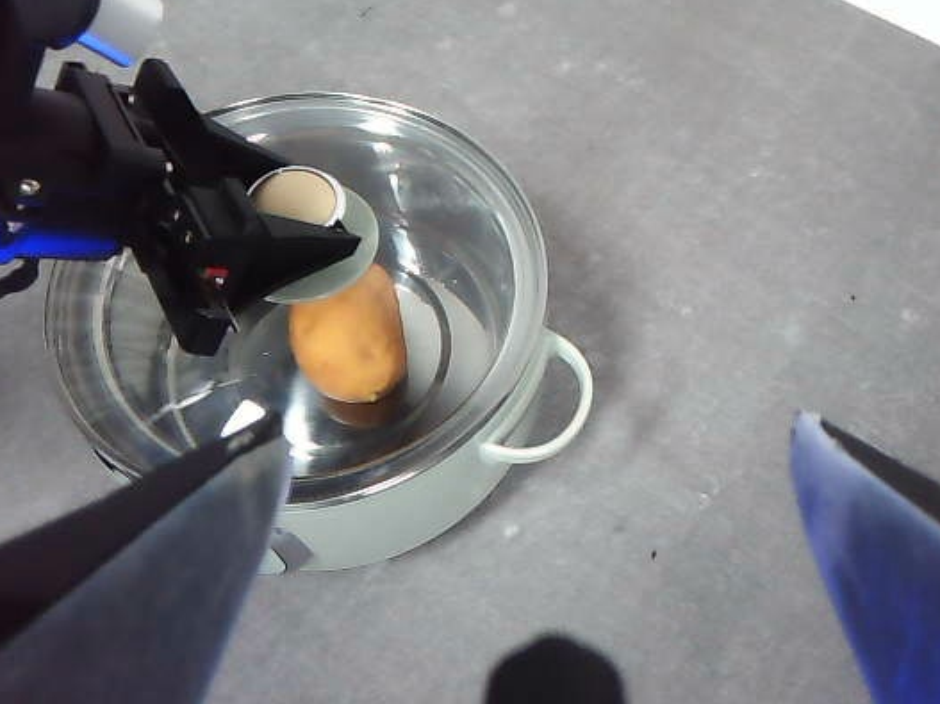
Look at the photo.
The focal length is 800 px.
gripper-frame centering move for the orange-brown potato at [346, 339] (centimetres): 10 to the left, 11 down
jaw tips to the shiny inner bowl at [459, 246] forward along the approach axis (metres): 0.33
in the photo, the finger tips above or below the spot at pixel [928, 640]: above
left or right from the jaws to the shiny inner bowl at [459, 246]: left
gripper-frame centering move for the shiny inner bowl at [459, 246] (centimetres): 5 to the left, 8 down
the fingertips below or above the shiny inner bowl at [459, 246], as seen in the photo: below
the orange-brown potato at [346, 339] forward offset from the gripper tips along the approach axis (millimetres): 265
